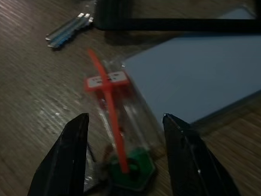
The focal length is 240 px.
The range from the camera to point (x=99, y=157) is 129 mm.
Depth comparison of the keys located at (x=122, y=167) and point (x=31, y=40): the farther is point (x=31, y=40).
Seen from the camera, of point (x=77, y=173) and point (x=153, y=180) the further one is point (x=153, y=180).
The estimated distance from the keys located at (x=122, y=167) to point (x=77, y=173) is 46 mm.
Between point (x=166, y=122) and point (x=161, y=105), the one more in the foreground is point (x=166, y=122).
